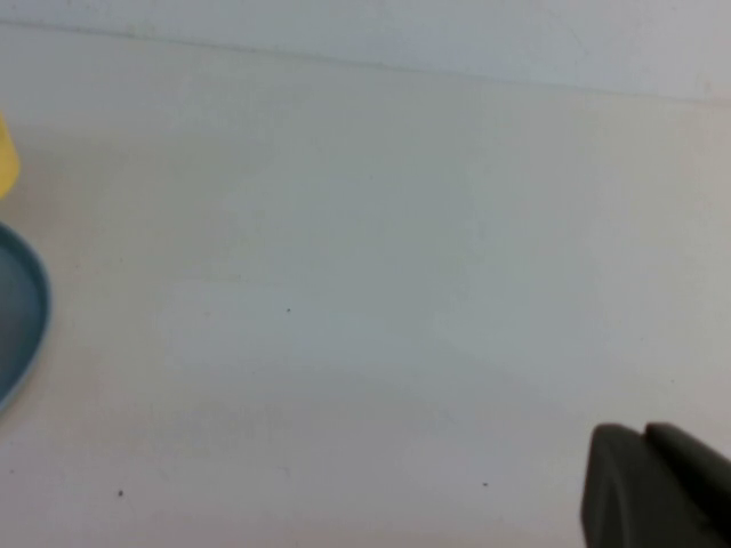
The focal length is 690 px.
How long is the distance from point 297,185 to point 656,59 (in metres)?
0.356

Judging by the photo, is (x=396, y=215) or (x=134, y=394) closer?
(x=134, y=394)

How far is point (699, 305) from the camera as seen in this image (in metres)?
0.391

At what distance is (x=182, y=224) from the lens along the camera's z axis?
1.247ft

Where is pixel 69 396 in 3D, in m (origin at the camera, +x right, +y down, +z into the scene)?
(-0.120, 0.044, 0.286)

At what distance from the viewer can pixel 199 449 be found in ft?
0.904

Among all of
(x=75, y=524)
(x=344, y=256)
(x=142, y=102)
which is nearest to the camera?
(x=75, y=524)

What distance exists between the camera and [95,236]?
14.26 inches

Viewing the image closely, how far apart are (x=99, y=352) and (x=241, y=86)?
0.274 metres

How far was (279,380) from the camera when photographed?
1.009ft

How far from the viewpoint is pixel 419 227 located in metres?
0.409

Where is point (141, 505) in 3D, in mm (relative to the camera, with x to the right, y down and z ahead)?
(-81, 79, 255)

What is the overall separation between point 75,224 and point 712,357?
0.338 meters

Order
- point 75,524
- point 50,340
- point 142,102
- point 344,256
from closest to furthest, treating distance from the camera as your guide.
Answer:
point 75,524 → point 50,340 → point 344,256 → point 142,102

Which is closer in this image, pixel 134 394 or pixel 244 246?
pixel 134 394

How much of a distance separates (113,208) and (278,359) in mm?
141

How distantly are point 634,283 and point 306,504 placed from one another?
0.237 m

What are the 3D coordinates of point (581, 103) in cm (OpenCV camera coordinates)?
(17.9, -15.2, 57.2)

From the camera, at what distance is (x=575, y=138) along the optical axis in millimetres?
523

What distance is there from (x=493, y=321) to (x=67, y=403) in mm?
203

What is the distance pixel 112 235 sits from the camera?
36.5 cm

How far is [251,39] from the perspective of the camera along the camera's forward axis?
0.563 metres

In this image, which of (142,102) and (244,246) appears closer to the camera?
(244,246)
